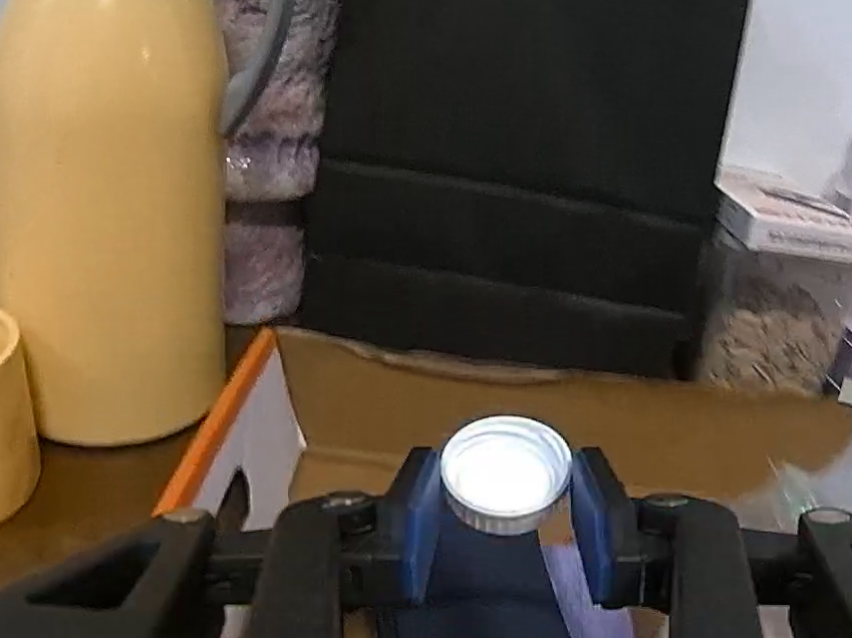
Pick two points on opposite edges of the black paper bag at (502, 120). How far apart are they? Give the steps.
Physical span ≈ 25.1 cm
Opposite edges: (325, 96), (721, 151)
Span in pixels = sqrt((721 - 325)^2 + (151 - 96)^2) = 400 px
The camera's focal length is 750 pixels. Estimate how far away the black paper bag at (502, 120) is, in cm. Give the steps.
Depth = focal length * physical span / span in pixels = 750 * 25.1 / 400 = 47.1 cm
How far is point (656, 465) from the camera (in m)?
0.381
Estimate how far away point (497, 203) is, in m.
0.471
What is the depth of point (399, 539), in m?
0.102
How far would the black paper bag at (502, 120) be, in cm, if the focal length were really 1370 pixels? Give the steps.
Depth = focal length * physical span / span in pixels = 1370 * 25.1 / 400 = 86.0 cm
